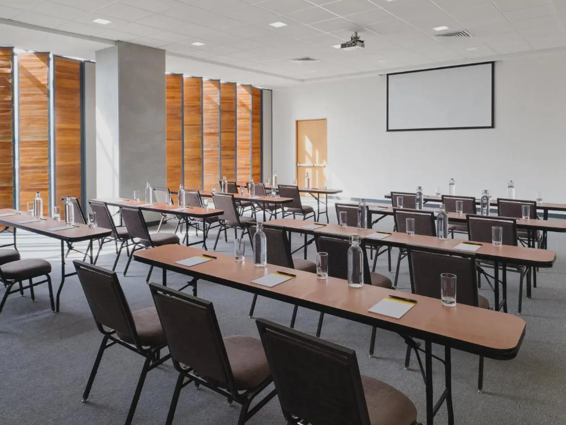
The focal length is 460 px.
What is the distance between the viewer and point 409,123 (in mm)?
11196

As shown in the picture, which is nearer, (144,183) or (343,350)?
(343,350)

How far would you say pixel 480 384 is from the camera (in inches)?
107

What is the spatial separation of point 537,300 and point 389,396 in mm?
3232

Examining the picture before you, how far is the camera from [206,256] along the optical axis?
300 cm

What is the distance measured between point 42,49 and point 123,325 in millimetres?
7519

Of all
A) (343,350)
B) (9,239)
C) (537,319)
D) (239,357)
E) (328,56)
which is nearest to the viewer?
(343,350)

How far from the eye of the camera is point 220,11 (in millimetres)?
6221

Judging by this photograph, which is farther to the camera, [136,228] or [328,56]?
[328,56]

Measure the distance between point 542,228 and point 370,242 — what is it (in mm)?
1796

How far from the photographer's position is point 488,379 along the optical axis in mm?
2832

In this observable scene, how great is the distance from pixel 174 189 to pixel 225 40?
13.1 ft

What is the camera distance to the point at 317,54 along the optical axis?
29.9ft

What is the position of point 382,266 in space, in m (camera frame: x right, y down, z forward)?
(1.21, 0.65, 5.60)

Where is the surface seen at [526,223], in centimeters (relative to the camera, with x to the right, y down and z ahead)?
(237, 10, 453)

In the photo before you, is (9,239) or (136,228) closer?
(136,228)

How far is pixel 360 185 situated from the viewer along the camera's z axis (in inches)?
483

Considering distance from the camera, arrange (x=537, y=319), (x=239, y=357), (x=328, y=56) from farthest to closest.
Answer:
(x=328, y=56), (x=537, y=319), (x=239, y=357)

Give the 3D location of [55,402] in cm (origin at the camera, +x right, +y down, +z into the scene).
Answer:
(-126, 105, 251)

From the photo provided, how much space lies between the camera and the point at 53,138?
8.32m

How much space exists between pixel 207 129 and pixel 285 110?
2.95m

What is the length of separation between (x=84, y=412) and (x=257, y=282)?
116cm

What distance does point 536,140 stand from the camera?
377 inches
